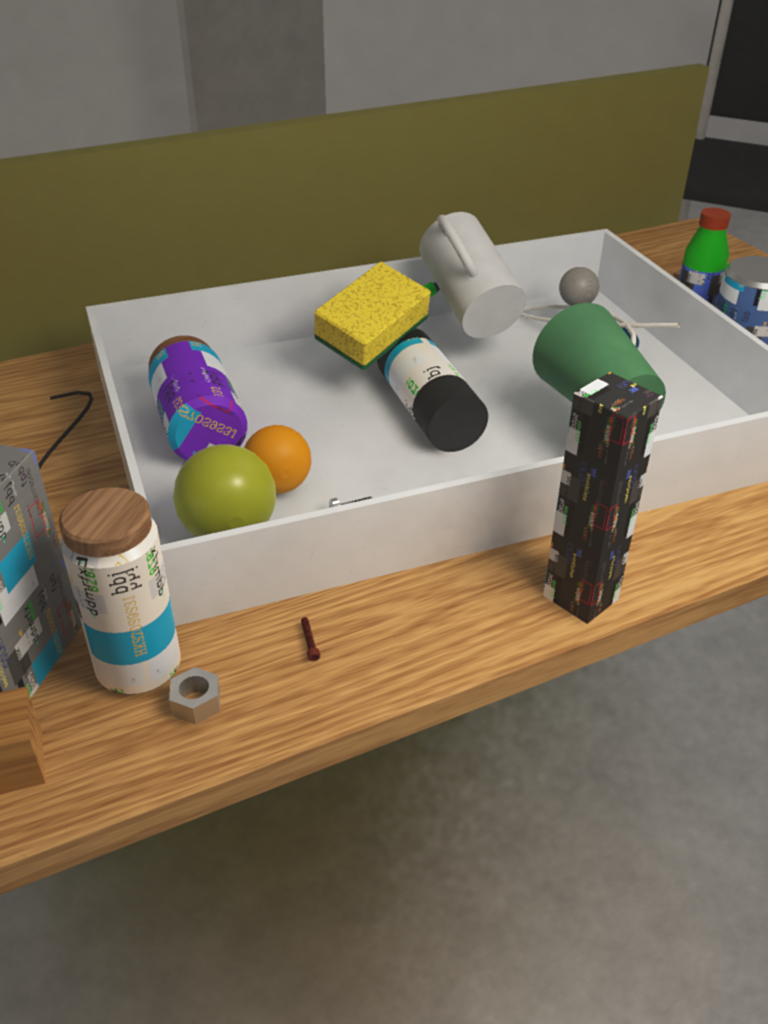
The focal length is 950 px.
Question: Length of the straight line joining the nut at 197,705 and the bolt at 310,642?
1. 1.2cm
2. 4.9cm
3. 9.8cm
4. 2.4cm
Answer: 3

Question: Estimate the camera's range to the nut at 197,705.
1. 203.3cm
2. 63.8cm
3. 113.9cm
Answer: 2

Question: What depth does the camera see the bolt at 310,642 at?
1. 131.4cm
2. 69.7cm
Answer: 2

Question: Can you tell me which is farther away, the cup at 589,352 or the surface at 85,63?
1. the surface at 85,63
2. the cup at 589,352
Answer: 1

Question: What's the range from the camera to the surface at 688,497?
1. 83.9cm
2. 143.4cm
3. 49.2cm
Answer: 1

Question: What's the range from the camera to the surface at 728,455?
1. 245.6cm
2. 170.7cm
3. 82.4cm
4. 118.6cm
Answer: 3

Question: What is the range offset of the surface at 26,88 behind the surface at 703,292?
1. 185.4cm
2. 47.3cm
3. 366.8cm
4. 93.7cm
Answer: 1

